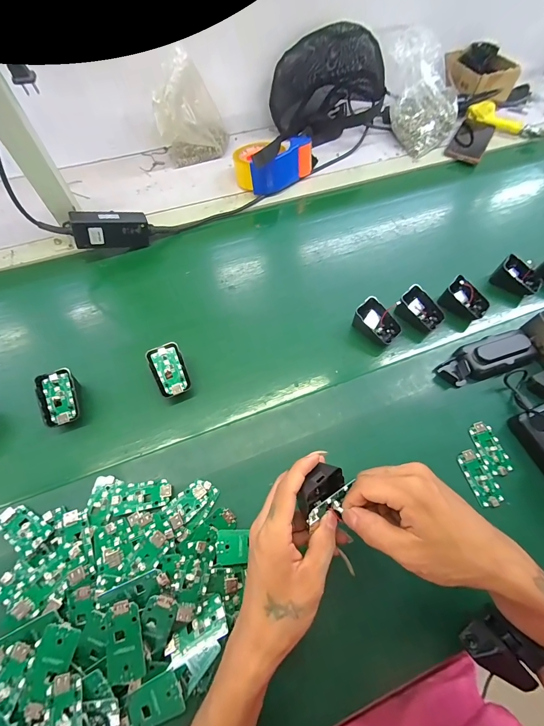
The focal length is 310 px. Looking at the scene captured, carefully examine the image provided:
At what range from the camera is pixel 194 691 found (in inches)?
10.58

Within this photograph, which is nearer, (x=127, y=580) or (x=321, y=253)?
(x=127, y=580)

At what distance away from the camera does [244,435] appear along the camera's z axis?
0.389m

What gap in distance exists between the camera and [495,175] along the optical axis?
74.3cm

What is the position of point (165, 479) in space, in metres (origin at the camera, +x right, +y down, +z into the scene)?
(-0.126, 0.136, 0.361)

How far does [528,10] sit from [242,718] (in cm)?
150.1

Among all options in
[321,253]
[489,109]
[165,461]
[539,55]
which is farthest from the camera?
[539,55]

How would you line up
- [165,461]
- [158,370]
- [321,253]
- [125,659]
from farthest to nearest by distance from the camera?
[321,253] → [158,370] → [165,461] → [125,659]

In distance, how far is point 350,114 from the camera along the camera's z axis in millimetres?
739

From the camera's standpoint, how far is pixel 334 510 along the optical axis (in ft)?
0.900

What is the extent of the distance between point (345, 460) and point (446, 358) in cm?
22.2

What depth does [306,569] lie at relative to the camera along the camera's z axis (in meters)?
0.243

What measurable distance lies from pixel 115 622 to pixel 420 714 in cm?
33.6

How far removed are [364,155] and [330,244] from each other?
12.46 inches

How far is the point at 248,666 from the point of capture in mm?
221

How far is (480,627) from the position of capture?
0.261 meters

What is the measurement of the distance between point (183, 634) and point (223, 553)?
7.4 centimetres

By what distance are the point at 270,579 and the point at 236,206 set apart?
607mm

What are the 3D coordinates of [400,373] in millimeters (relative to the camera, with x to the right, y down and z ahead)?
(181, 14, 432)

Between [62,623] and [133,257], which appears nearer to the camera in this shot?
[62,623]

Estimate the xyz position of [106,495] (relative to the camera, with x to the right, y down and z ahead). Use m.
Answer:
(-0.190, 0.152, 0.353)

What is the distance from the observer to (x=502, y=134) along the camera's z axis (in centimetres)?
75.9

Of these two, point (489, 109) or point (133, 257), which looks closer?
point (133, 257)
